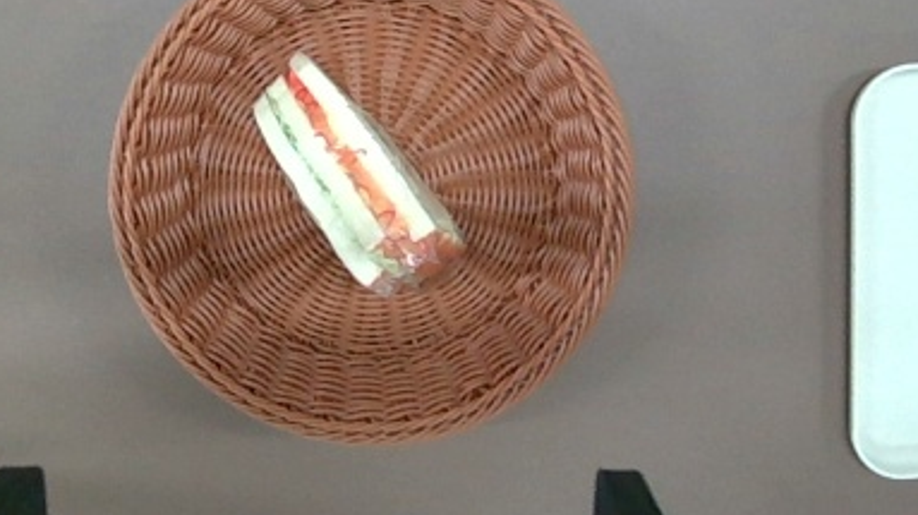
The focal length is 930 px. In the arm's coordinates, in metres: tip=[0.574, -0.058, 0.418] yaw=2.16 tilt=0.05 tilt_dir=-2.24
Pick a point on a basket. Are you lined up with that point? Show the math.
Basket: pixel (202, 293)
Where the gripper would land: (378, 219)
Error right in the picture ≈ -0.110 m
Error up in the picture ≈ -0.059 m
Picture right, in the arm's axes = (cos(yaw), sin(yaw)) = (cos(2.16), sin(2.16)) = (-0.556, 0.831)
Picture up, in the arm's axes = (-sin(yaw), cos(yaw)) = (-0.831, -0.556)
Move = error right × picture right + error up × picture up = -0.110 × (-0.556, 0.831) + (-0.059) × (-0.831, -0.556) = (0.110, -0.059) m
Target = tip + move = (0.574, -0.058) + (0.110, -0.059) = (0.684, -0.117) m
Length of the move = √(0.110² + (-0.059)²) = 0.125 m
Lined up (within 0.02 m)? 0.125 ≥ 0.02, so no
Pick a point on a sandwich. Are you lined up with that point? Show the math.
Sandwich: pixel (353, 180)
Where the gripper would land: (378, 219)
Error right in the picture ≈ -0.013 m
Error up in the picture ≈ 0.017 m
Picture right, in the arm's axes = (cos(yaw), sin(yaw)) = (cos(2.16), sin(2.16)) = (-0.556, 0.831)
Picture up, in the arm's axes = (-sin(yaw), cos(yaw)) = (-0.831, -0.556)
Move = error right × picture right + error up × picture up = -0.013 × (-0.556, 0.831) + 0.017 × (-0.831, -0.556) = (-0.007, -0.020) m
Target = tip + move = (0.574, -0.058) + (-0.007, -0.020) = (0.567, -0.078) m
Length of the move = √((-0.007)² + (-0.020)²) = 0.021 m
Lined up (within 0.02 m)? 0.021 ≥ 0.02, so no
